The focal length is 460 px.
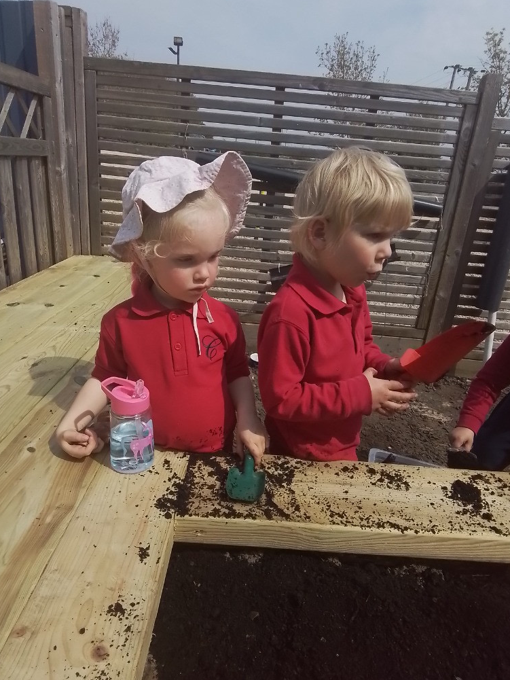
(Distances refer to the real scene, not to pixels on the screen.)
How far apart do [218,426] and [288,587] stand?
57cm

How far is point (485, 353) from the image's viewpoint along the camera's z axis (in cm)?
488

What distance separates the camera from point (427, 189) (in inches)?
179

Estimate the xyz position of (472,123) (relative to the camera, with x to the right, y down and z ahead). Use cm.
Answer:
(206, -205, 432)

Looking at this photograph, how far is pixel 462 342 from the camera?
4.80 ft

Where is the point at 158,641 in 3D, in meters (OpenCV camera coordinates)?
(-0.30, 0.93, 1.42)

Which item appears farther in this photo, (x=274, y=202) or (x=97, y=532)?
(x=274, y=202)

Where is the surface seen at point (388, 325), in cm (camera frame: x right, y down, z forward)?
(149, -17, 510)

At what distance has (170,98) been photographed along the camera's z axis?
4.34m

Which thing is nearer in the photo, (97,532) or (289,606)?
(97,532)

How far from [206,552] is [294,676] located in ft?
1.43

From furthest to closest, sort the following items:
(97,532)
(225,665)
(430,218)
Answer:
(430,218) > (225,665) > (97,532)

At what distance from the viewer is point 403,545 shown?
123 centimetres

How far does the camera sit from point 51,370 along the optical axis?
7.01 ft

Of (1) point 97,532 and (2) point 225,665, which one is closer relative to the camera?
(1) point 97,532

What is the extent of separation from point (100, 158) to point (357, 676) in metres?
4.62

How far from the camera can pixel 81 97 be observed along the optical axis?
432 centimetres

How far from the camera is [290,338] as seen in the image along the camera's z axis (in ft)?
4.62

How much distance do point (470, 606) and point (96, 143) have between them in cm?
467

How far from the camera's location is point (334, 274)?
149 cm

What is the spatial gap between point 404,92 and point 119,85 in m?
2.67

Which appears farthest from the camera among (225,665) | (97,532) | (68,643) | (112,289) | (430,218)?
(430,218)

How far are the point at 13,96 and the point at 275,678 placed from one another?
4078mm
